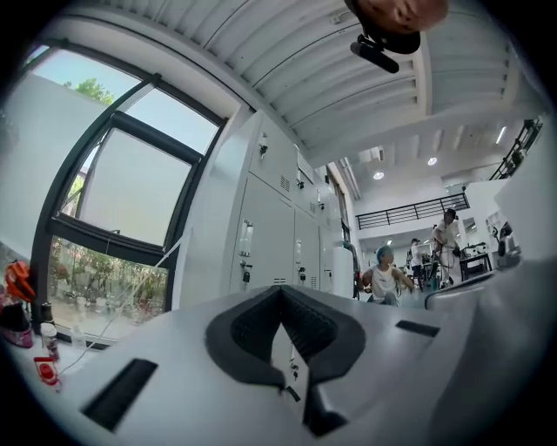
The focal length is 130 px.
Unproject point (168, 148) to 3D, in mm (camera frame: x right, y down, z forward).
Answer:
(-866, -585, 771)

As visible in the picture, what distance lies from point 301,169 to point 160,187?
0.999 m

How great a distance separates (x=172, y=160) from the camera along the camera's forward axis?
32.35 inches

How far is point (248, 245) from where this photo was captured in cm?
37.1

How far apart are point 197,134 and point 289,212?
1204mm

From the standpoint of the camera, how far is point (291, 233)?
55.1cm

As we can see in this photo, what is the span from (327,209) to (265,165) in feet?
2.193

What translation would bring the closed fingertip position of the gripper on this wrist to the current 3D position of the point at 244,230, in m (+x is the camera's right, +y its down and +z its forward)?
(-0.104, -0.031, 0.260)

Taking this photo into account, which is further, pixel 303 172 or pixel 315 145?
pixel 315 145

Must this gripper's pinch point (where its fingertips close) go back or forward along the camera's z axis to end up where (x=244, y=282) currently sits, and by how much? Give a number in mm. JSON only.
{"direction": "forward", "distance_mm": 226}

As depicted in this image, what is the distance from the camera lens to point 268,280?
1.334 ft

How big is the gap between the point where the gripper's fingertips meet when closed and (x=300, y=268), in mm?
462

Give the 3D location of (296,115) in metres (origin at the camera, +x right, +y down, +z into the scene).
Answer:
(0.226, -1.367, 1.391)

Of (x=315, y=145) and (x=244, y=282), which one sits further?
(x=315, y=145)

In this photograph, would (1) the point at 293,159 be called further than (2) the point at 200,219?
Yes

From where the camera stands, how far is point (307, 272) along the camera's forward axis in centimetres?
60.2

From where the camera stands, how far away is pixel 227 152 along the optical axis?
0.594 m

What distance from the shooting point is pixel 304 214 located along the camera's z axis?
66.3 centimetres

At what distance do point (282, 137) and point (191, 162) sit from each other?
0.801 m

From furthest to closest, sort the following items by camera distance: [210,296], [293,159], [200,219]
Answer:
1. [293,159]
2. [200,219]
3. [210,296]

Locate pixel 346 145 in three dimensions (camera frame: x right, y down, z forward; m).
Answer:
(0.881, -1.004, 1.441)

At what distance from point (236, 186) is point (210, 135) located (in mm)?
1182

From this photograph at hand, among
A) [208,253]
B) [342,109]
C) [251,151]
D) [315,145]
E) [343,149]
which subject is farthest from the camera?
[315,145]

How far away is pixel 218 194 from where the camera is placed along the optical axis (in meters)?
0.461

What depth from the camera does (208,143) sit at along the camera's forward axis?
3.493 ft

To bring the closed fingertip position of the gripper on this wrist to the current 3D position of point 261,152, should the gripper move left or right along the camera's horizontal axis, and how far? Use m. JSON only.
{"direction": "left", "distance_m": 0.076}

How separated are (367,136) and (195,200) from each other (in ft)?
6.338
